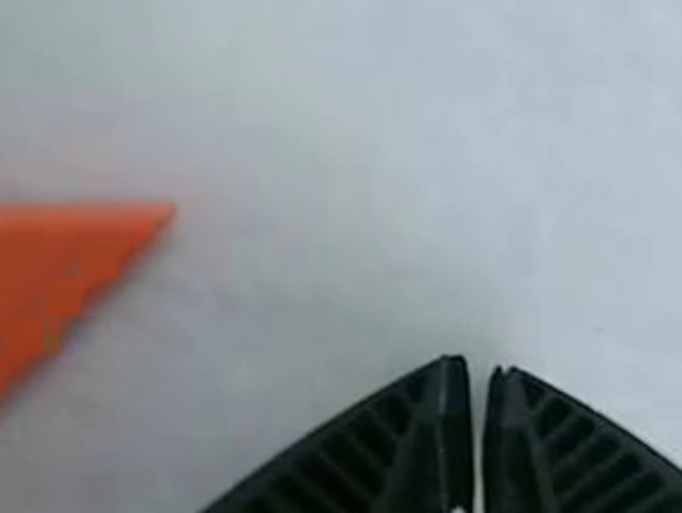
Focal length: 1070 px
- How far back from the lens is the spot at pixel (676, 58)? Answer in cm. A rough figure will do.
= 13
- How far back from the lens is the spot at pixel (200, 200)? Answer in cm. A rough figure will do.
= 14
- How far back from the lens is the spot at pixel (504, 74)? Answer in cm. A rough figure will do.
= 13
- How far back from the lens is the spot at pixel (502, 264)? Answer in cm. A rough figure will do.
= 13
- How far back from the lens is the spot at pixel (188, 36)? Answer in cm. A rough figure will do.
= 13
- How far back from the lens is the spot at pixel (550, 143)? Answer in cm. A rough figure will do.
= 13
